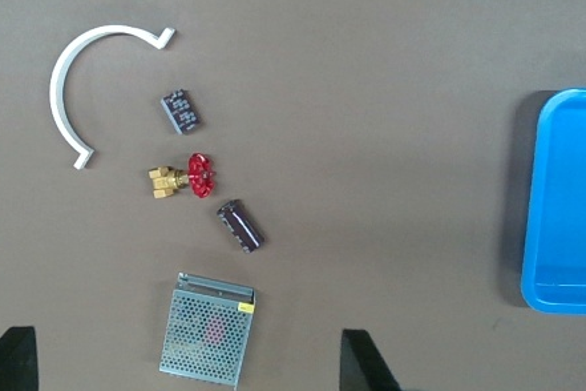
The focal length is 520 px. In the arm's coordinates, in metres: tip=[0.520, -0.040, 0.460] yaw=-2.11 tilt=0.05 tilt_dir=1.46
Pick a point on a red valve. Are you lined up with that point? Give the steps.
Red valve: at (199, 170)
Spot straight below the gripper: (231, 171)
Gap right in the picture ≈ -0.034 m
Gap up in the picture ≈ 0.008 m
Picture right, in the arm's axes = (cos(yaw), sin(yaw)) = (cos(-2.11), sin(-2.11)) = (-0.513, -0.858)
Picture up, in the arm's axes = (-sin(yaw), cos(yaw)) = (0.858, -0.513)
Move = gap right * picture right + gap up * picture up = -0.034 * (-0.513, -0.858) + 0.008 * (0.858, -0.513) = (0.024, 0.025) m
Goal = tip + move = (0.520, -0.040) + (0.024, 0.025) = (0.544, -0.015) m
Length of the move = sqrt(0.024^2 + 0.025^2) = 0.035 m
Lined up (within 0.02 m)? 0.035 >= 0.02, so no
